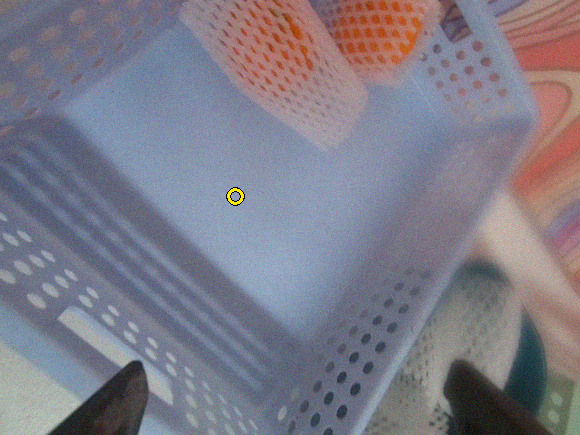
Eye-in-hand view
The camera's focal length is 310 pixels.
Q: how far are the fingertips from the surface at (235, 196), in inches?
6.2 inches.
